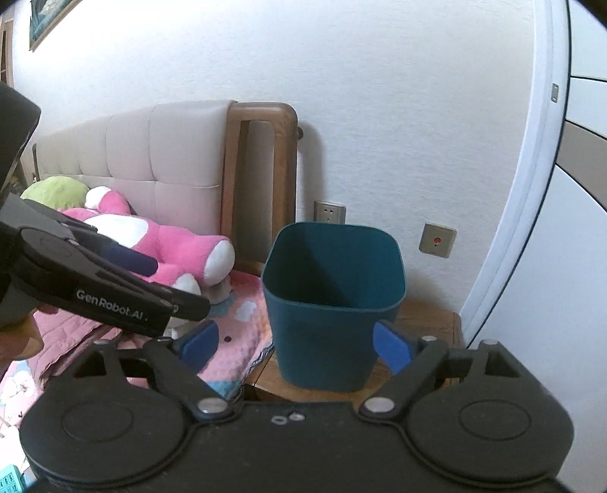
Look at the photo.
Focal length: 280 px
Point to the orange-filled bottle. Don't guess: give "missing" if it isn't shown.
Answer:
missing
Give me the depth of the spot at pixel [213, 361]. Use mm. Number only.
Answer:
591
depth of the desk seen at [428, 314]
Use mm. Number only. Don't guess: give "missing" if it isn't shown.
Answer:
709
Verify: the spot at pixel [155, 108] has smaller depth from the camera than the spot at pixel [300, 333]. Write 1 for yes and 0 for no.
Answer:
0
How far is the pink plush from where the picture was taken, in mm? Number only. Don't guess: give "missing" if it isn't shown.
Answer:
643
